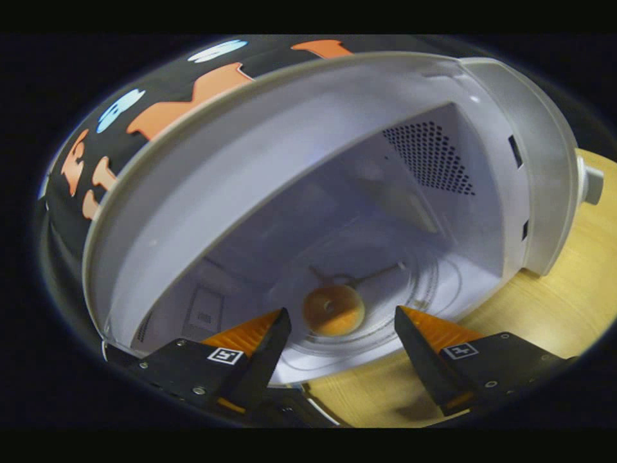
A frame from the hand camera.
What's the distance to the point at (346, 249) from the camera position, in metres? Reply in plain English.
The point at (346, 249) lies at roughly 0.284 m from the camera.
Depth check: is the point at (434, 332) in front of the point at (380, 391) from the camera's point of view?
Yes.
What's the as-the-crow-flies distance from the point at (464, 321) to the point at (441, 314), in metres? Reply in plain English.
Taking depth into account, the point at (464, 321) and the point at (441, 314) are 0.041 m apart.
How far does the camera sit from the point at (464, 321), in metres? Reply in plain English.
The distance from the camera to the point at (464, 321) is 0.144 m.
Compare the point at (479, 261) with the point at (389, 344): which one is closer to the camera? Reply in plain English.
Looking at the point at (479, 261) and the point at (389, 344), the camera sits closer to the point at (479, 261).
What's the range from the camera to the point at (441, 314), in metres? Reply in plain English.
Judging by eye, the point at (441, 314) is 0.140 m from the camera.
What's the distance between the point at (380, 391) and the point at (434, 332), in metres? Reply in plain English.
In the real scene, the point at (380, 391) and the point at (434, 332) are separated by 0.140 m, point to point.
Measure how far the point at (346, 249) and the point at (479, 261) are from each other. Measure in metres. Reply in plain English.
distance from the point at (346, 249) to the point at (479, 261) is roughly 0.176 m
